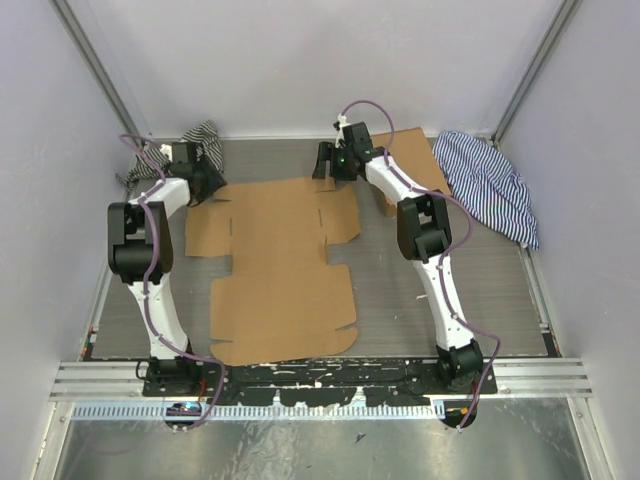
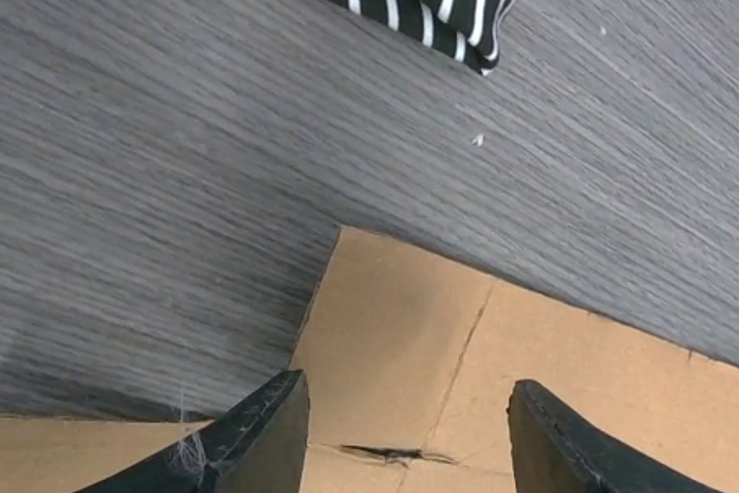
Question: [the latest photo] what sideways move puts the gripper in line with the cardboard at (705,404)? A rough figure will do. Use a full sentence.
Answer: Taken left-right from the claw, the cardboard at (705,404) is located 115 mm right.

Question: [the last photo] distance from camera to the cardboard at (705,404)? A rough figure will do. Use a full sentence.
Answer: The depth of the cardboard at (705,404) is 243 mm.

